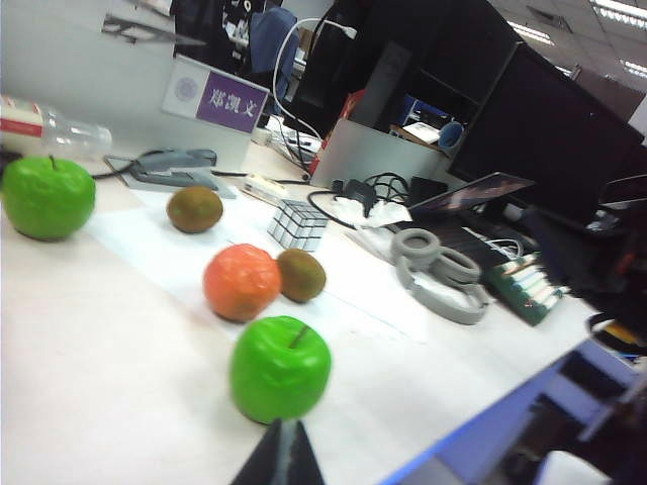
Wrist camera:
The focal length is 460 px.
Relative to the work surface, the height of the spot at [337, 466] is 0 mm.
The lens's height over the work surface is 275 mm.
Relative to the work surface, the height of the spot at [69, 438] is 0 mm.
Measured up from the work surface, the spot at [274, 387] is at 50 mm.
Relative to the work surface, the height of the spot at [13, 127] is 38 mm.
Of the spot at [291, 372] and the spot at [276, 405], the spot at [276, 405] is lower.
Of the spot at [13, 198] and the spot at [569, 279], the spot at [569, 279] is higher.
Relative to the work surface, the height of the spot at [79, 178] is 66 mm.
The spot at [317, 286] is 29 mm above the work surface.
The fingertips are 205 mm off the work surface.
